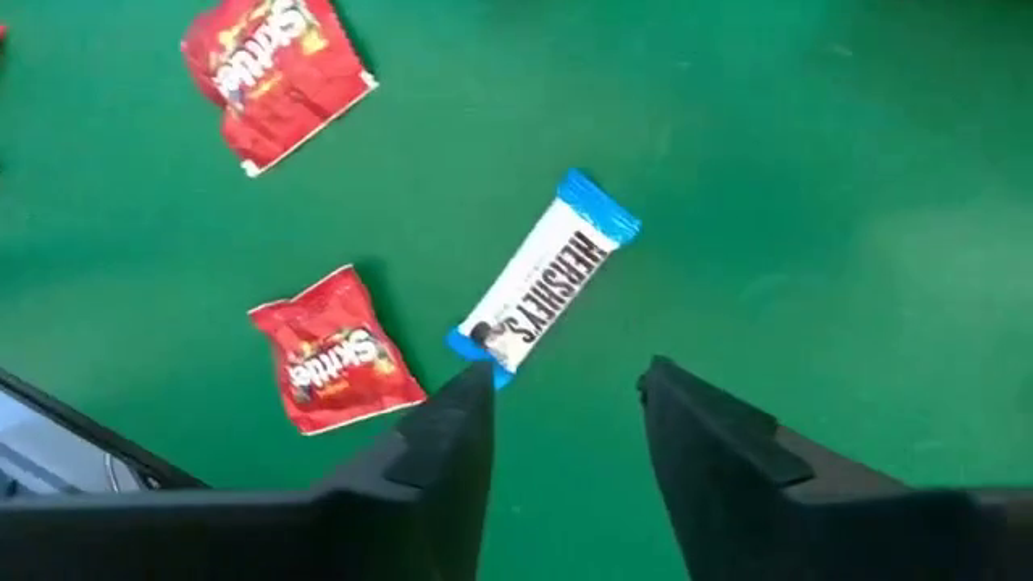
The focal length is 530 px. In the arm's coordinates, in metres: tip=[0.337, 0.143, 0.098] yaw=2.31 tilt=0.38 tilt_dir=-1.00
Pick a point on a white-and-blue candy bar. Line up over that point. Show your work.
White-and-blue candy bar: pixel (546, 289)
Going straight down, the gripper lands at: (650, 267)
Error right in the picture ≈ -0.039 m
Error up in the picture ≈ -0.012 m
Picture right, in the arm's axes = (cos(yaw), sin(yaw)) = (cos(2.31), sin(2.31)) = (-0.674, 0.739)
Picture up, in the arm's axes = (-sin(yaw), cos(yaw)) = (-0.739, -0.674)
Move = error right × picture right + error up × picture up = -0.039 × (-0.674, 0.739) + (-0.012) × (-0.739, -0.674) = (0.035, -0.021) m
Goal = tip + move = (0.337, 0.143) + (0.035, -0.021) = (0.372, 0.122) m
Distance to move = √(0.035² + (-0.021)²) = 0.041 m
Already lined up (within 0.02 m)? 0.041 ≥ 0.02, so no
